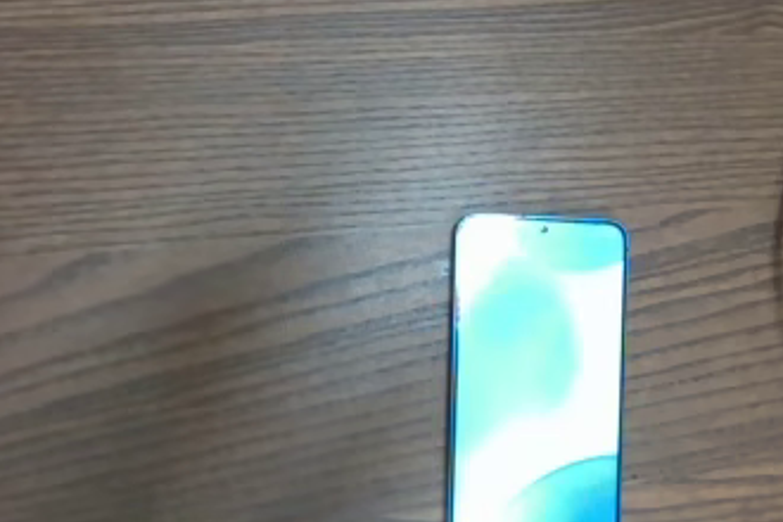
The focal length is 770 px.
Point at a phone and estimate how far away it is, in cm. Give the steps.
Position in the image: (539, 266)
Edges: (452, 400), (620, 404)
Size in the image = √((620 − 452)² + (404 − 400)²) = 168 px
Actual size ≈ 7.3 cm
Distance = focal length × actual size / size in the image = 770 × 7.3 / 168 = 33.5 cm
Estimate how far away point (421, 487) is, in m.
0.33
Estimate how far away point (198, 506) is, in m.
0.32
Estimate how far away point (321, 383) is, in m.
0.32
